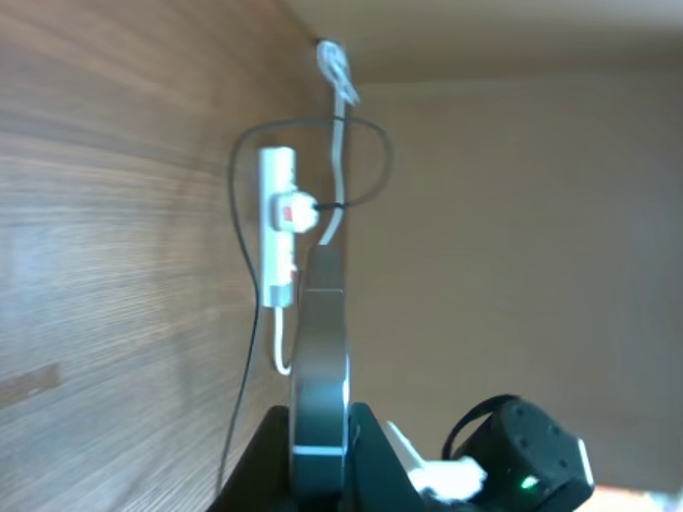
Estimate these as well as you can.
Query: depth of pixel (496, 325)
Options: 37.6 inches | 74.4 inches
Result: 37.6 inches
Query: Judging by depth only, is pixel (209, 355) nearer to the viewer than pixel (547, 24)?
Options: Yes | No
Result: Yes
Query: How far does pixel (284, 21) lie from the point of view of this shot?
Options: 24.9 inches | 144.7 inches | 44.8 inches | 80.5 inches
Result: 24.9 inches
Query: In this image, which is closer: pixel (275, 141) or pixel (655, 57)?
Options: pixel (655, 57) | pixel (275, 141)
Result: pixel (275, 141)
Query: Straight-line distance, pixel (275, 141) to pixel (472, 329)?
Options: 10.5 inches | 22.2 inches
Result: 22.2 inches
Query: Estimate depth: pixel (472, 329).
Options: 13.7 inches | 38.1 inches | 22.8 inches | 63.6 inches
Result: 38.1 inches
